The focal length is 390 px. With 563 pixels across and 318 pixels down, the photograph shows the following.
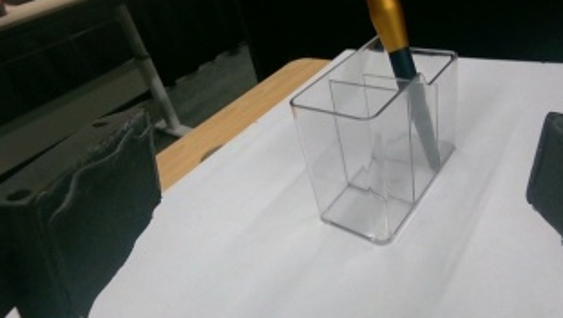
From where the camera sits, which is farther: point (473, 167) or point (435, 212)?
point (473, 167)

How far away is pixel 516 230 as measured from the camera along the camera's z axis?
0.247 m

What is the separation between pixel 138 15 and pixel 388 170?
7.306ft

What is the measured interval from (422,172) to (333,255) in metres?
0.087

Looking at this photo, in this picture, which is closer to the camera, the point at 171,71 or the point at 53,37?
the point at 53,37

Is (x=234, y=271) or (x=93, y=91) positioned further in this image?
(x=93, y=91)

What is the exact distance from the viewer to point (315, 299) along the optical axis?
246 millimetres

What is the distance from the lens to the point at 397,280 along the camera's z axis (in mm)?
241

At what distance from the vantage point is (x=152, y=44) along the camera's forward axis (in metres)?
2.245

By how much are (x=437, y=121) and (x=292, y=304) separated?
0.526 feet

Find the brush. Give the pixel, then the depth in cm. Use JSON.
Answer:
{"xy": [390, 26], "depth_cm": 28.6}

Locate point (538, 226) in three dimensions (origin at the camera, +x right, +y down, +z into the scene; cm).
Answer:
(16.8, 4.5, 24.4)

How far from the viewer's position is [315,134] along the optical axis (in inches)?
9.46

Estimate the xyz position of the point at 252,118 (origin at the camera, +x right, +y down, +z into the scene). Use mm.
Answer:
(-36, -52, 504)

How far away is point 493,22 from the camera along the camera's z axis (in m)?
0.833

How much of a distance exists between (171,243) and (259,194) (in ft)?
0.264

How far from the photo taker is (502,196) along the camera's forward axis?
27.3cm

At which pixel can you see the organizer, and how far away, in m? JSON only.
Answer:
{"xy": [379, 150], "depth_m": 0.219}

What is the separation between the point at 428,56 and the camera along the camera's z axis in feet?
0.967
